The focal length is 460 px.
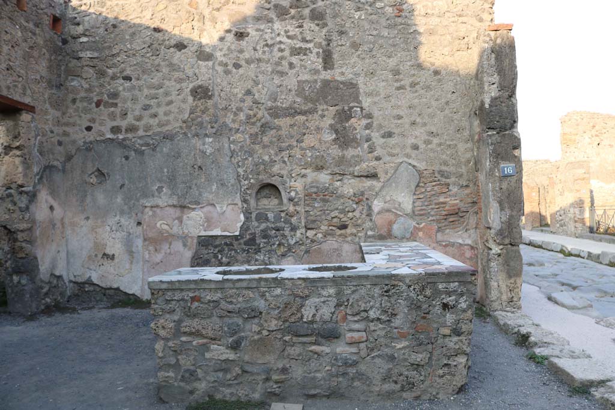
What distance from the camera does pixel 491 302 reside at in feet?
16.4

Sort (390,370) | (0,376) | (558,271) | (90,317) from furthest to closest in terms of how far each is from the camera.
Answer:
(558,271), (90,317), (0,376), (390,370)

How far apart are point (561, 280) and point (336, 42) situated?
5.03 m

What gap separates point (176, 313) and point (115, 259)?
313 cm

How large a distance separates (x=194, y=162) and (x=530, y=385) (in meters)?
4.24

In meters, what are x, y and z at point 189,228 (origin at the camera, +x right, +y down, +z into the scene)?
(-1.46, 0.29, 5.65)

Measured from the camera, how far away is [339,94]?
5.67 meters

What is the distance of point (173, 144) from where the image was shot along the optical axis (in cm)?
570

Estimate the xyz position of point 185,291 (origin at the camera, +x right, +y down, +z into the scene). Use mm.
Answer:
(-798, 565, 2988)

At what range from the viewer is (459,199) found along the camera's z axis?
552 cm

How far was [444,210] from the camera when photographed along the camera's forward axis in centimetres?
553

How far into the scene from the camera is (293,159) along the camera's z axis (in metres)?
5.64

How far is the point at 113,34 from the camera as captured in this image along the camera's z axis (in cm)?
584

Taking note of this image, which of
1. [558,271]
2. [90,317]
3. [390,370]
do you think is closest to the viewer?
[390,370]

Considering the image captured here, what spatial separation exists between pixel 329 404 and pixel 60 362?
8.12 feet

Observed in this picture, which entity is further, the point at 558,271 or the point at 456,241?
the point at 558,271

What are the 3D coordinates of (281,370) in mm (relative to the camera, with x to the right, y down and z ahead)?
(-164, 1065, 2941)

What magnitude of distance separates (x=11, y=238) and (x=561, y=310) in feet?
20.1

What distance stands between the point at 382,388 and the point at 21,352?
3.30 metres

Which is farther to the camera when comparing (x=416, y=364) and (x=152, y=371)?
(x=152, y=371)

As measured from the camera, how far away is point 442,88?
5.62 m

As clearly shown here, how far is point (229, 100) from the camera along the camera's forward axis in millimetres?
5684

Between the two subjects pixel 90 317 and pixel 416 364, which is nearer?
pixel 416 364
